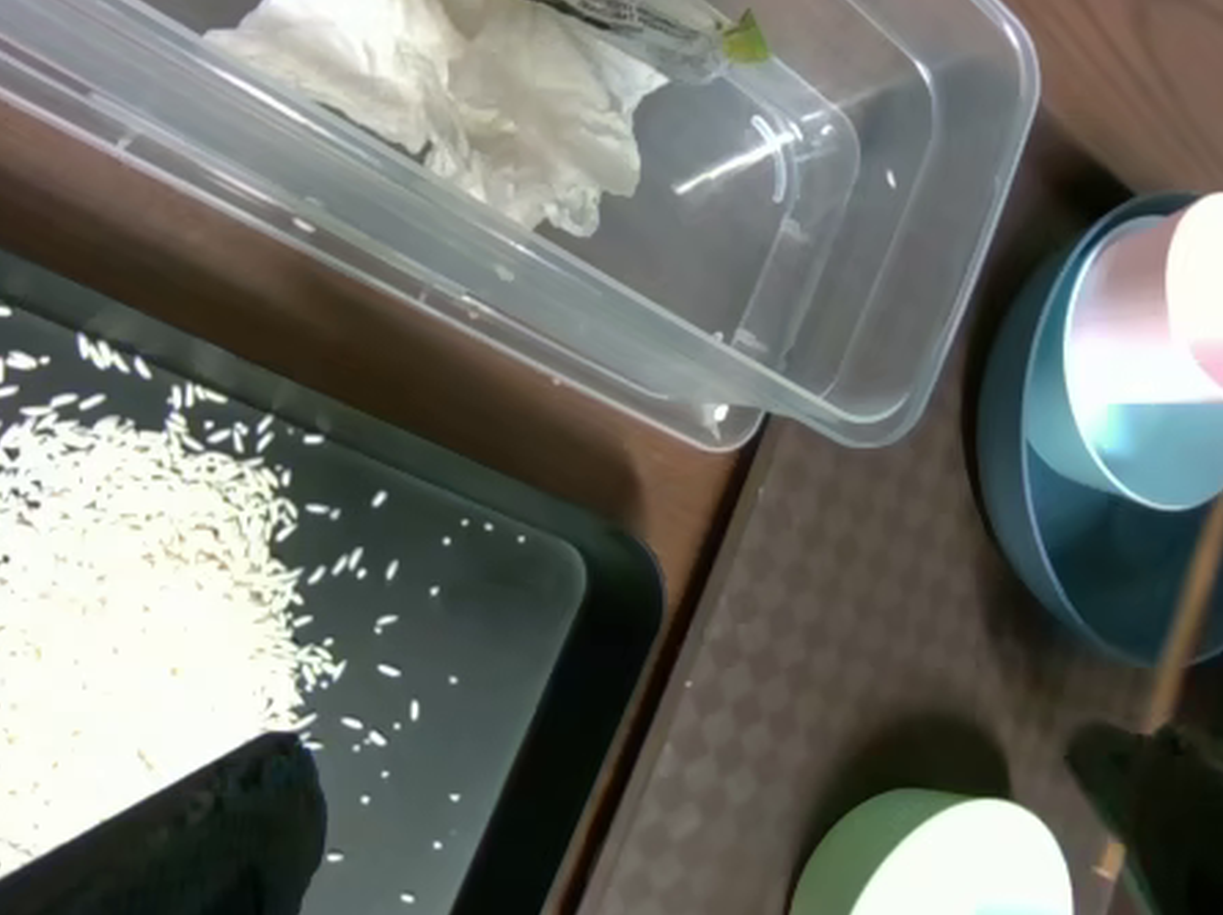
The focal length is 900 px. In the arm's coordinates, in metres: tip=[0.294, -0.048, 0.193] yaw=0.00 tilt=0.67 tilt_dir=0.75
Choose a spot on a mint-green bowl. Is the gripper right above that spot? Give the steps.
Mint-green bowl: pixel (935, 872)
Going straight down, the gripper lands at: (379, 558)
Error right in the picture ≈ 0.221 m
Error up in the picture ≈ -0.144 m
Picture right, in the arm's axes = (cos(yaw), sin(yaw)) = (cos(0.00), sin(0.00)) = (1.000, 0.000)
Picture up, in the arm's axes = (-sin(yaw), cos(yaw)) = (0.000, 1.000)
Move = error right · picture right + error up · picture up = 0.221 · (1.000, 0.000) + (-0.144) · (0.000, 1.000) = (0.221, -0.144) m
Target = tip + move = (0.294, -0.048) + (0.221, -0.144) = (0.515, -0.192) m
Length of the move = √(0.221² + (-0.144)²) = 0.264 m
Lined up (within 0.02 m)? 0.264 ≥ 0.02, so no
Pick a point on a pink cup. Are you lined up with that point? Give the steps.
Pink cup: pixel (1191, 303)
Going straight down, the gripper lands at: (379, 558)
Error right in the picture ≈ 0.269 m
Error up in the picture ≈ 0.089 m
Picture right, in the arm's axes = (cos(yaw), sin(yaw)) = (cos(0.00), sin(0.00)) = (1.000, 0.000)
Picture up, in the arm's axes = (-sin(yaw), cos(yaw)) = (0.000, 1.000)
Move = error right · picture right + error up · picture up = 0.269 · (1.000, 0.000) + 0.089 · (0.000, 1.000) = (0.269, 0.089) m
Target = tip + move = (0.294, -0.048) + (0.269, 0.089) = (0.563, 0.041) m
Length of the move = √(0.269² + 0.089²) = 0.283 m
Lined up (within 0.02 m)? 0.283 ≥ 0.02, so no
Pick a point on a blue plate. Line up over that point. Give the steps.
Blue plate: pixel (1100, 550)
Going straight down, the gripper lands at: (379, 558)
Error right in the picture ≈ 0.310 m
Error up in the picture ≈ -0.011 m
Picture right, in the arm's axes = (cos(yaw), sin(yaw)) = (cos(0.00), sin(0.00)) = (1.000, 0.000)
Picture up, in the arm's axes = (-sin(yaw), cos(yaw)) = (0.000, 1.000)
Move = error right · picture right + error up · picture up = 0.310 · (1.000, 0.000) + (-0.011) · (0.000, 1.000) = (0.310, -0.011) m
Target = tip + move = (0.294, -0.048) + (0.310, -0.011) = (0.604, -0.059) m
Length of the move = √(0.310² + (-0.011)²) = 0.310 m
Lined up already (within 0.02 m)? 0.310 ≥ 0.02, so no
